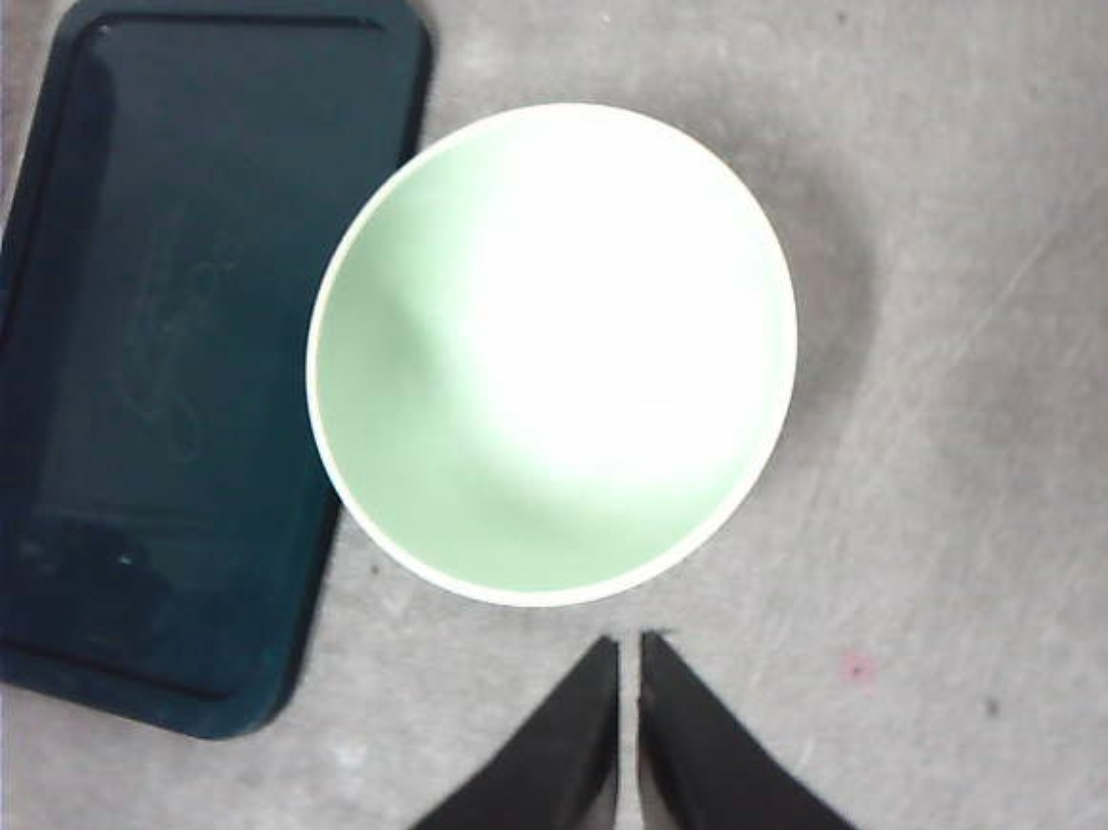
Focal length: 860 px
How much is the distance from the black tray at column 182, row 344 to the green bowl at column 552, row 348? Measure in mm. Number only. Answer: 136
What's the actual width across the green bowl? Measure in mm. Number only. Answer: 138
